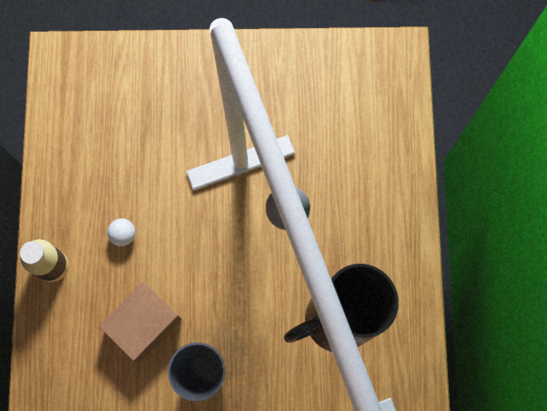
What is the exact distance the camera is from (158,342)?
1.229 meters

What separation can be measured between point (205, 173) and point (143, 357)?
0.915ft

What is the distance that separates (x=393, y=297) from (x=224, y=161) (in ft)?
1.730

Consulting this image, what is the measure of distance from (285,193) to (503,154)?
86.8cm

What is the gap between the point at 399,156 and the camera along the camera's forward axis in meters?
1.295

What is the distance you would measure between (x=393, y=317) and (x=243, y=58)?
279 millimetres

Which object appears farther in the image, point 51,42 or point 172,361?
point 51,42

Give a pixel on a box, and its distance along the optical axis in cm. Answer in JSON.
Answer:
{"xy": [140, 323], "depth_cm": 118.9}

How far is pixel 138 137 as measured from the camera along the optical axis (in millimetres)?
1304

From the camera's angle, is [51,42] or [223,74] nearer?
[223,74]

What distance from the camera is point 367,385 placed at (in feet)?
2.461

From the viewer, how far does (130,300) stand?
1196 mm

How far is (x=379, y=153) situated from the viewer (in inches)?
51.03

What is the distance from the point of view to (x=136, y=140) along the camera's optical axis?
130.2 cm

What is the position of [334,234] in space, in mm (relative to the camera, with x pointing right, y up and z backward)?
(89, -42, -1268)

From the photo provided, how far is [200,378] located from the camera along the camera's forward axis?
1218mm

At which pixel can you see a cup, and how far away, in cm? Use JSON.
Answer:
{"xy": [197, 372], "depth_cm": 122.0}

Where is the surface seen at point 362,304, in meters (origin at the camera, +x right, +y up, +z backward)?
(0.092, -0.102, -0.897)

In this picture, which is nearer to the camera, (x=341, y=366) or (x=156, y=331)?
(x=341, y=366)
